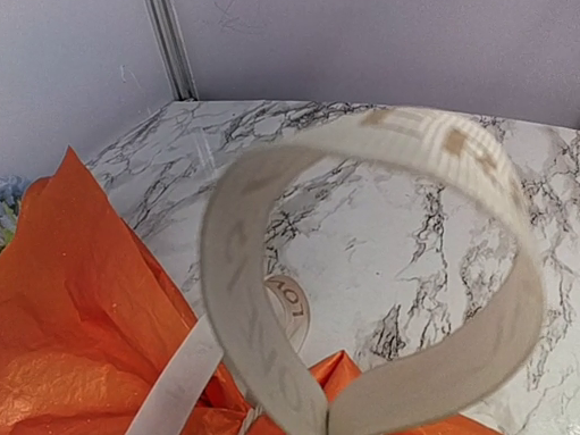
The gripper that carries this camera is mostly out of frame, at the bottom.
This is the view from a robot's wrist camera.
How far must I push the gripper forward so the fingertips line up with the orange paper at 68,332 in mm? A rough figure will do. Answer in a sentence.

Along the gripper's pointing direction, the orange paper at 68,332 lies ahead of the fingertips by 98 mm.

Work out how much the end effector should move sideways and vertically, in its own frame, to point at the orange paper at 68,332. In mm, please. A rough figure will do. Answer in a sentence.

To center the orange paper at 68,332 on the tool axis, the gripper moves 170 mm to the left and 64 mm down.

